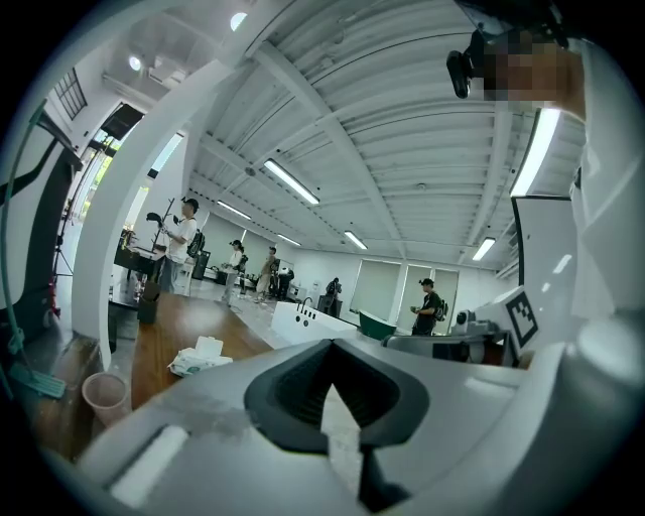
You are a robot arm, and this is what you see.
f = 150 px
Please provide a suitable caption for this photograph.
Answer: A gripper's view of a bright indoor workspace with several people in the background.
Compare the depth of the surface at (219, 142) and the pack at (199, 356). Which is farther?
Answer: When the surface at (219, 142) and the pack at (199, 356) are compared by camera distance, the farther is the surface at (219, 142).
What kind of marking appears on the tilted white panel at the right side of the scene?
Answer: It bears a black-and-white square marker resembling a fiducial tag.
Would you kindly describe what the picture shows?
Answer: The picture shows a fisheye view past dark gripper jaws into a large white room with a wooden surface, a waste bin, ceiling lights and several people standing at a distance.
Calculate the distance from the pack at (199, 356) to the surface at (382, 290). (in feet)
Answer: The segment joining the pack at (199, 356) and the surface at (382, 290) has a length of 15.1 feet.
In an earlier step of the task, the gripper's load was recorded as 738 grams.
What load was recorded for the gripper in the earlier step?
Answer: 738 grams
